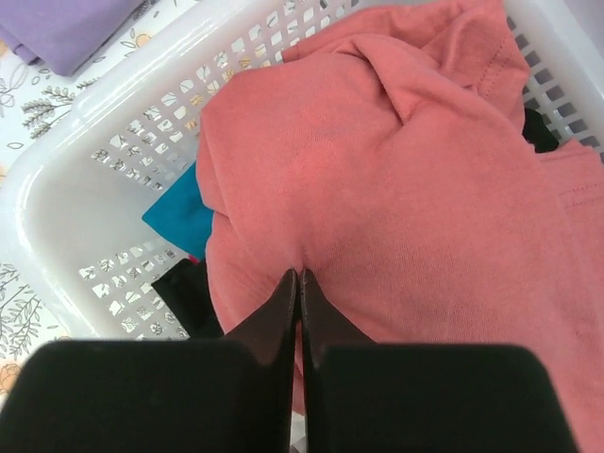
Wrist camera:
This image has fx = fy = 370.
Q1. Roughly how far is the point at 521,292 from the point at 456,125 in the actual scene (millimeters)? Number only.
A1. 73

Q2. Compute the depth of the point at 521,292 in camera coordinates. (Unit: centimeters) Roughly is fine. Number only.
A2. 14

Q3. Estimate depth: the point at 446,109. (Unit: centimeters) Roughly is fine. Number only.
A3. 16

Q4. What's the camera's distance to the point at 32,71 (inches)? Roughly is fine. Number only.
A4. 10

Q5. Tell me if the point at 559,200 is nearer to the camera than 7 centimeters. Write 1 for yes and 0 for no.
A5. 0

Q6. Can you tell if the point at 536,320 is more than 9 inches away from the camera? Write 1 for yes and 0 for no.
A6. 0

